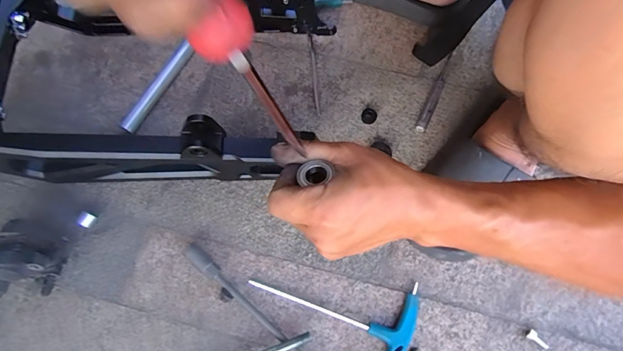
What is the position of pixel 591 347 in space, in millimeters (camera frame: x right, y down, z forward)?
(321, 197, 435)

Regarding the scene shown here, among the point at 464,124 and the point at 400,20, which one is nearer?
the point at 464,124

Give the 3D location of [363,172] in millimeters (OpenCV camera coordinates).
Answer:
(34, -2, 246)

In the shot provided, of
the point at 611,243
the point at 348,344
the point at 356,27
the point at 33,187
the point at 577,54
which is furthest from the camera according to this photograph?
the point at 356,27

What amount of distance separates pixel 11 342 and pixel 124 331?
128 mm

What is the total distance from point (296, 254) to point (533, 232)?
276 millimetres

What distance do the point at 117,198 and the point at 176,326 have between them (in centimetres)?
17.8

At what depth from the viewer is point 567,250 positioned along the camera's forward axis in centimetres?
24.3

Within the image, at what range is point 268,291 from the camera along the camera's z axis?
1.461ft

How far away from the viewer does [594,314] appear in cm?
44.8

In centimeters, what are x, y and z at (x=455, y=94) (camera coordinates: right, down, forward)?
(20.5, -11.6, 53.3)

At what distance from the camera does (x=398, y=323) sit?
0.429m

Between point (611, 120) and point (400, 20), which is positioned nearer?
point (611, 120)

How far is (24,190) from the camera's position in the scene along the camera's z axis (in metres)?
0.472

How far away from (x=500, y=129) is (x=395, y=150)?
0.133 meters

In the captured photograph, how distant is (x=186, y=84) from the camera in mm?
526

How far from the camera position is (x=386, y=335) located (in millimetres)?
423

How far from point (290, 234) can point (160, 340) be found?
0.630 ft

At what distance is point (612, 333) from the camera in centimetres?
44.0

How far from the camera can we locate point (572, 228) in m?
0.237

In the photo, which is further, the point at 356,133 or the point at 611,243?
the point at 356,133

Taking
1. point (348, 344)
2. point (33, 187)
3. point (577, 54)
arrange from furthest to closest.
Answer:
1. point (33, 187)
2. point (348, 344)
3. point (577, 54)

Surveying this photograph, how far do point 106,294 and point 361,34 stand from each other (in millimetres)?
493
